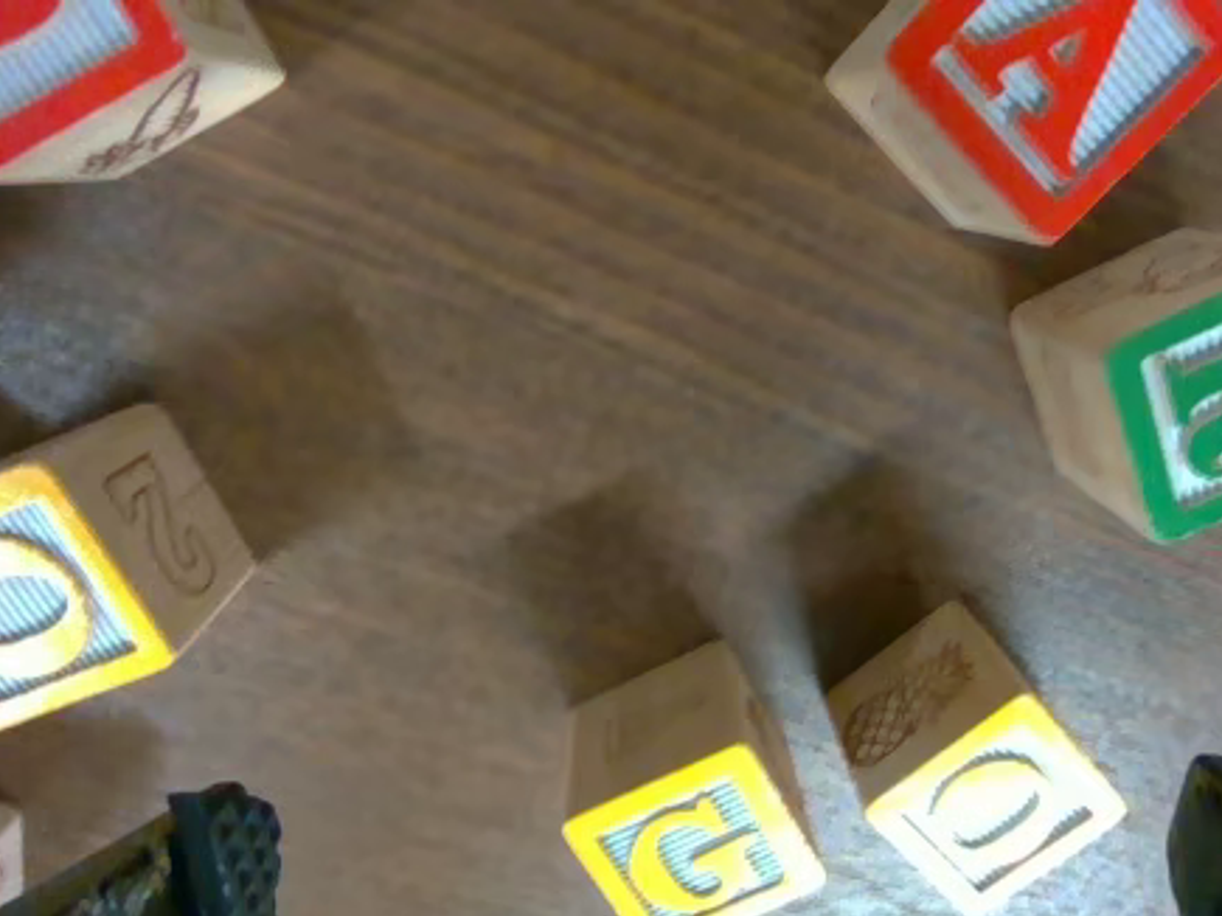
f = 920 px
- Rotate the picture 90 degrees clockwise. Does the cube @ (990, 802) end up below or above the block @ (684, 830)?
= below
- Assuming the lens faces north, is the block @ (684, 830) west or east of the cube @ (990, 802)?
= west
